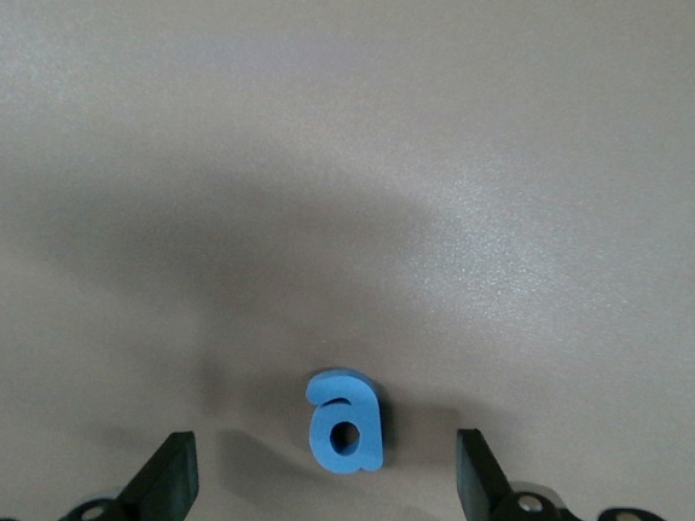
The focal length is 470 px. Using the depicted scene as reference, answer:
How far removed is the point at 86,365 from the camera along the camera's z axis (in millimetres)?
156

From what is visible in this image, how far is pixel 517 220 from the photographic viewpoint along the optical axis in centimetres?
15.1

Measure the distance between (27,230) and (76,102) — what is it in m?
0.045

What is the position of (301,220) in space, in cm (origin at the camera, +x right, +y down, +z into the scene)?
(-1.5, -1.3, 15.2)

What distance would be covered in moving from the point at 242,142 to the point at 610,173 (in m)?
0.120

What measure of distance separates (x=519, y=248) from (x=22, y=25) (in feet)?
0.568

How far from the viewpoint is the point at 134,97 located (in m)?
0.151

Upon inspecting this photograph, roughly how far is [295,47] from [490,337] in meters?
0.113

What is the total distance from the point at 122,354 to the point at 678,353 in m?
0.186

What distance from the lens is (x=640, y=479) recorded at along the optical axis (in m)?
0.155

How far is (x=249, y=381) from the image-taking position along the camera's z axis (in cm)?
15.5

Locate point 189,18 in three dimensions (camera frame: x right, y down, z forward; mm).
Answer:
(-50, -76, 149)

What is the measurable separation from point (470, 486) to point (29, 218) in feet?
0.526

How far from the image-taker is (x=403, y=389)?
0.155m

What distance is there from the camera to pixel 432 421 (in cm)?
15.5

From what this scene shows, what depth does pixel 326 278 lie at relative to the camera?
0.502 ft

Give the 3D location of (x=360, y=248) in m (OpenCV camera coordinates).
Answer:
(0.004, -0.004, 0.152)

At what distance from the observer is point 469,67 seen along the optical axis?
0.149 meters
